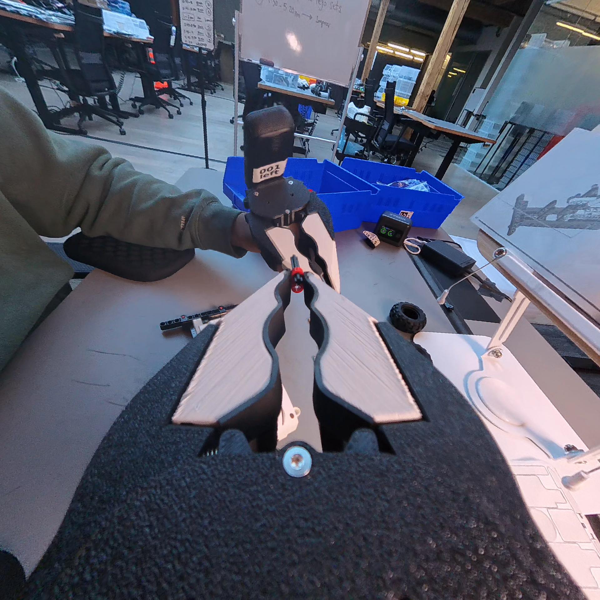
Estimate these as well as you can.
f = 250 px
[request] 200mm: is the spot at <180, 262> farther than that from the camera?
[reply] yes
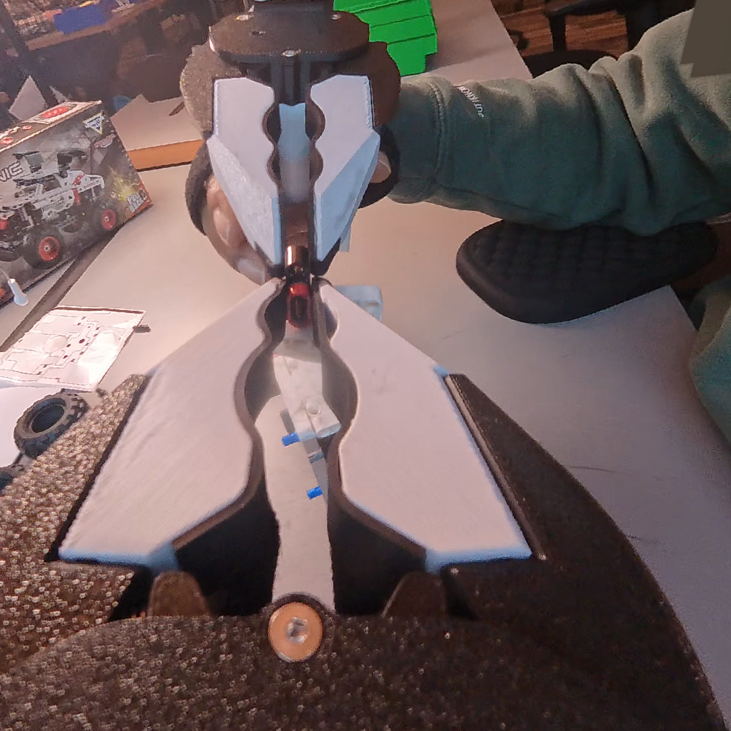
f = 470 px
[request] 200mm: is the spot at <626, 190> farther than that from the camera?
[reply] yes
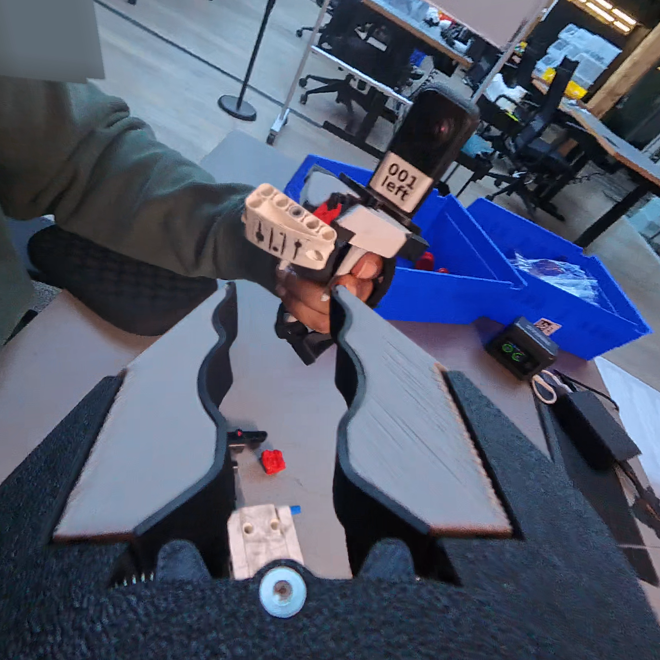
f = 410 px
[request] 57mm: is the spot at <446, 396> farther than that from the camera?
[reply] yes
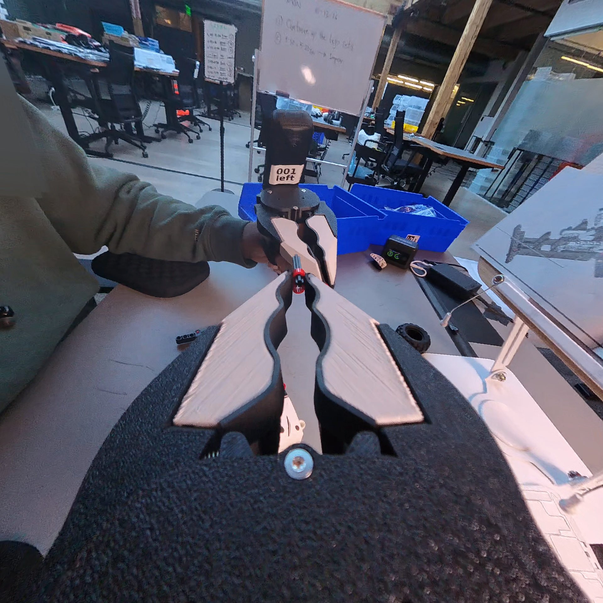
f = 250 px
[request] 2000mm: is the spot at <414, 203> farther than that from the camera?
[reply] no
